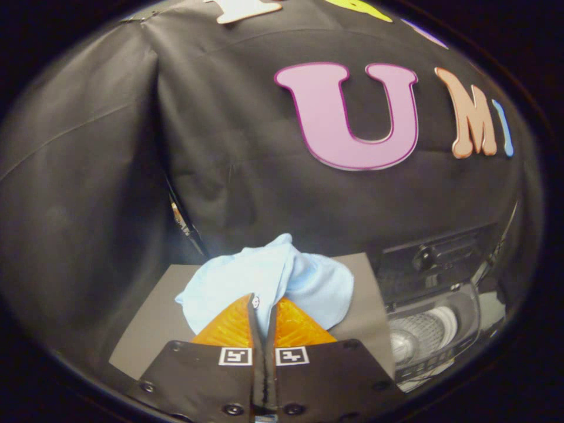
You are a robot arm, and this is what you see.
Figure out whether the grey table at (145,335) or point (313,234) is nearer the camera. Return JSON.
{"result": "grey table at (145,335)"}

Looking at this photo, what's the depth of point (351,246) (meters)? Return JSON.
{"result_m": 0.549}

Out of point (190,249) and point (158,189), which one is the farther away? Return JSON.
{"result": "point (190,249)"}

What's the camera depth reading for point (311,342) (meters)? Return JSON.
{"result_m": 0.075}

